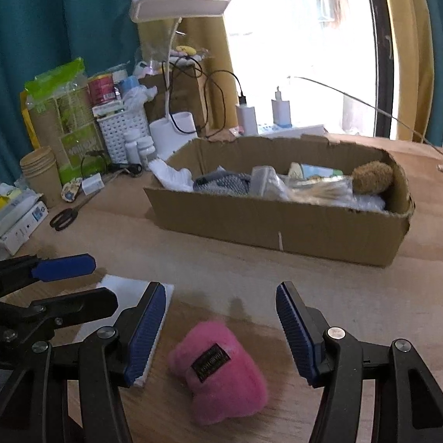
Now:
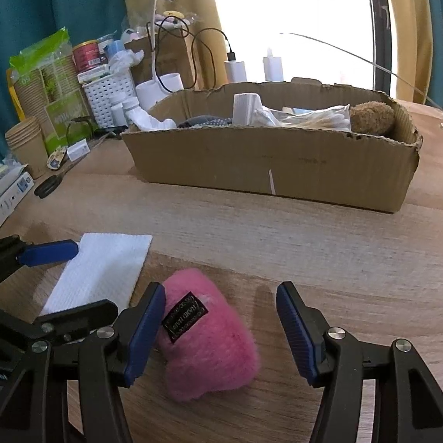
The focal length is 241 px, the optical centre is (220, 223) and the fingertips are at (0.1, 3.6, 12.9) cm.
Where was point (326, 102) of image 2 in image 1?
[332, 159]
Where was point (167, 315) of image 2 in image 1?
[196, 360]
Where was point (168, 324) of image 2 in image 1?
[197, 366]
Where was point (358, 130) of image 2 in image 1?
[359, 193]
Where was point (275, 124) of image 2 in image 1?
[286, 196]
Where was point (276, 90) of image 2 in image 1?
[287, 147]
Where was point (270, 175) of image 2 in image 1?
[279, 235]
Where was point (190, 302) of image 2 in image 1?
[216, 351]
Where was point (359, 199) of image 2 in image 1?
[356, 257]
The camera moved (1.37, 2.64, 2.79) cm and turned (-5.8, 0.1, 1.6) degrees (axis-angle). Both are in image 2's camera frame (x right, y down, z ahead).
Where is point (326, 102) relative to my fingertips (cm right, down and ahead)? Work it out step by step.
Same point in image 1: (332, 159)
Lens distortion: too large to triangulate
Estimated depth ~ 22.0 cm
Right of the camera ~ 11.7 cm
Down from the camera ~ -13.2 cm
From the fingertips = (right, down, depth) - fingertips = (11.7, -13.2, 22.0) - (0.1, 3.6, 12.9) = (11.6, -16.8, 9.1) cm
Between the fingers? no
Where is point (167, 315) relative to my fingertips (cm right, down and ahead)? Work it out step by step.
Same point in image 1: (196, 360)
Lens distortion: large, but it mostly cancels out here
Corrected for the turn = (196, 360) rotated by (5.8, -0.1, -1.6) degrees = (200, 330)
Parallax in x = 200 - 167 = 33 px
Pixels from centre = 200 - 220 = -20 px
Depth = (focal length * move right - pixels from centre * move ahead) / parallax = (241 * 1.37 - (-20) * 2.79) / 33 = (330.17 - (-55.8)) / 33 = 385.97 / 33 = 11.7 cm
Right of the camera ~ -2.7 cm
Down from the camera ~ 4.8 cm
From the fingertips = (right, down, depth) - fingertips = (-2.7, 4.8, 11.7) - (0.1, 3.6, 12.9) = (-2.8, 1.2, -1.2) cm
Between the fingers? maybe
